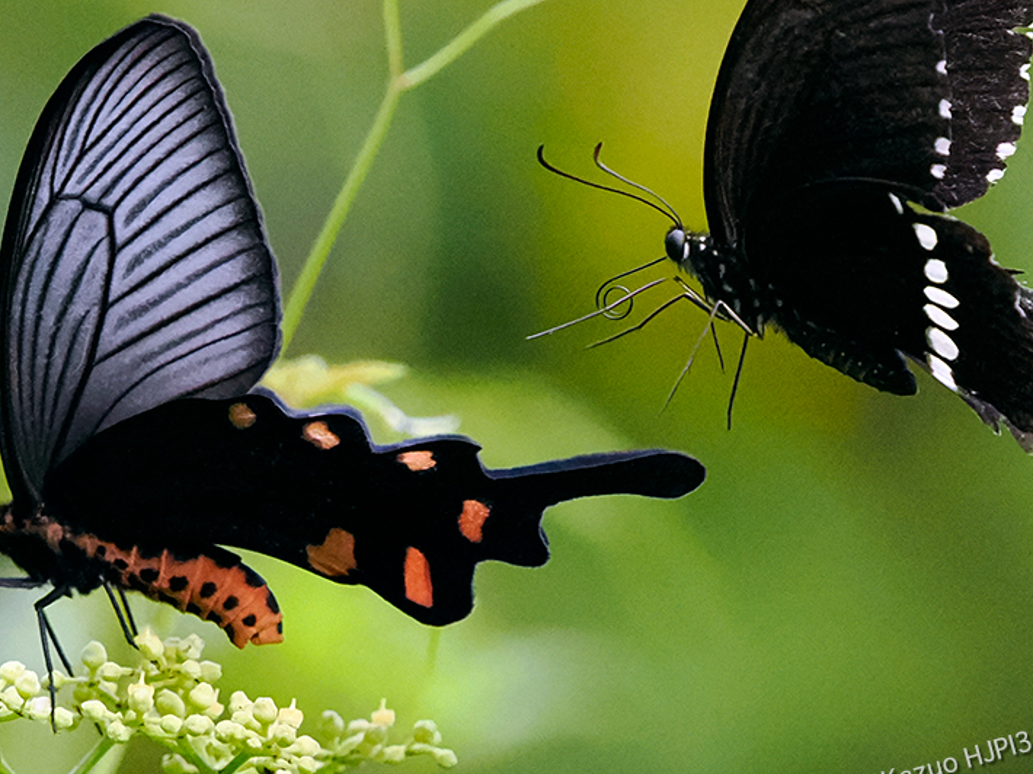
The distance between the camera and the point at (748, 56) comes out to 22.9 centimetres.
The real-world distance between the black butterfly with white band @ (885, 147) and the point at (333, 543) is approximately 6.9 centimetres.
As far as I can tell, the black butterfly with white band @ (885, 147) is 22.7 centimetres from the camera.
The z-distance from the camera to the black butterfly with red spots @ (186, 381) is 22.1 centimetres.
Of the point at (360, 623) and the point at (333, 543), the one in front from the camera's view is the point at (333, 543).
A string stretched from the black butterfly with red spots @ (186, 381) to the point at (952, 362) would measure 7.7 centimetres.
